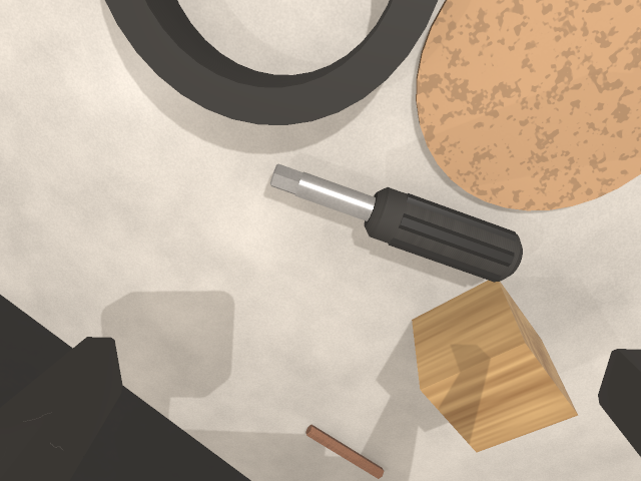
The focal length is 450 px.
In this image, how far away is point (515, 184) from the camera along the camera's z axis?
16.5 centimetres

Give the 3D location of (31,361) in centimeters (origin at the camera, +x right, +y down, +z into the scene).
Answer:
(-84.2, 35.2, 131.5)

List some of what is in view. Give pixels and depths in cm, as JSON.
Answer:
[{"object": "cube", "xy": [488, 368], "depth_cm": 15.9}, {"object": "screwdriver", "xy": [415, 224], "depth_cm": 15.8}, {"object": "coaster", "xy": [533, 98], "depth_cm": 15.0}]

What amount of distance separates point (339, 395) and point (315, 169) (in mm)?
122

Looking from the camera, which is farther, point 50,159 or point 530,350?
point 50,159

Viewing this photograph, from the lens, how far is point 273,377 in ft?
0.76

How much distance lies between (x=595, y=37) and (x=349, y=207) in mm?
94

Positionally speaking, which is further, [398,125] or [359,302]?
[359,302]

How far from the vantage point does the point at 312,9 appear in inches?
5.80

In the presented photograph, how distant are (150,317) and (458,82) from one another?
0.17 meters

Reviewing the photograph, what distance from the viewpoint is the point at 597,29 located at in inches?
5.45

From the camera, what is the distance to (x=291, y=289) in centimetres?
20.2

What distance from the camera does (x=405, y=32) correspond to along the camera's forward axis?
126 mm

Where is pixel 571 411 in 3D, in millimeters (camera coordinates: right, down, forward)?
(92, 62, 165)

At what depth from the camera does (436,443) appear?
0.24 metres

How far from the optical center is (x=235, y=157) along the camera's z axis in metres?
0.17

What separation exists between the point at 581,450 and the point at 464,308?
0.12m

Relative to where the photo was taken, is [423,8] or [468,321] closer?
[423,8]
